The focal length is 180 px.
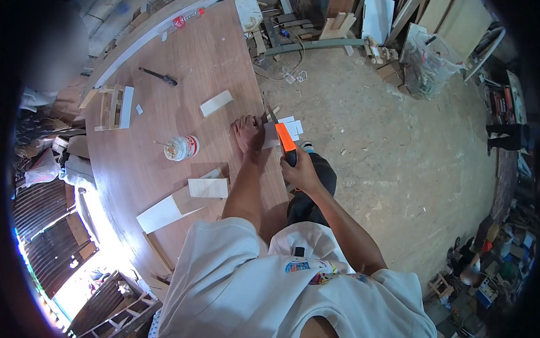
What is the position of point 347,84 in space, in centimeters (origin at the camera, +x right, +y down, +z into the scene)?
(61.3, -68.8, 118.3)

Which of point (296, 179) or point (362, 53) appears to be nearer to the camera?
point (296, 179)

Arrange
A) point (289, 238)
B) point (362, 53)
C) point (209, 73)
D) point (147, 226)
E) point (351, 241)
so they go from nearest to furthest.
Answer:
point (351, 241) < point (289, 238) < point (209, 73) < point (147, 226) < point (362, 53)

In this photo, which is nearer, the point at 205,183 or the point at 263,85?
the point at 205,183

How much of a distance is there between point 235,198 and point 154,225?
64.5 centimetres

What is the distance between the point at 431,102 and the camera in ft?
3.517

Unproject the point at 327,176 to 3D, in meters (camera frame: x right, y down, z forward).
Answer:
(0.240, 0.031, 0.702)

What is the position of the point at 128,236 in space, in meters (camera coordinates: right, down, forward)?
(-0.896, 0.413, 0.766)

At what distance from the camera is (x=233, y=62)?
53.7cm

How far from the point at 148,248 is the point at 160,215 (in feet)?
1.057

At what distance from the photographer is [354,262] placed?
338mm

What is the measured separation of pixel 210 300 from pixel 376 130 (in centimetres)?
153.5

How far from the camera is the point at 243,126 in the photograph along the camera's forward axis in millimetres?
529

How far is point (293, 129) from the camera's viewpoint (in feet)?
1.814

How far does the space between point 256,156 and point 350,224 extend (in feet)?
1.032

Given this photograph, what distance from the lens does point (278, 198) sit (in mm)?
622

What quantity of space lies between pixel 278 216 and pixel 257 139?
0.294m

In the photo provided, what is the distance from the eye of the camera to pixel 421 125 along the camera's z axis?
3.833ft

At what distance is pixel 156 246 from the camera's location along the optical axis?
2.435 ft

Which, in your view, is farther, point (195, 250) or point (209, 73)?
point (209, 73)

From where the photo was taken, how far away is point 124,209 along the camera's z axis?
0.718 meters

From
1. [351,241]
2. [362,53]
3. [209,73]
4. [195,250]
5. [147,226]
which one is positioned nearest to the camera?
[195,250]

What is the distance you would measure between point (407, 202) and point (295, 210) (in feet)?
5.164
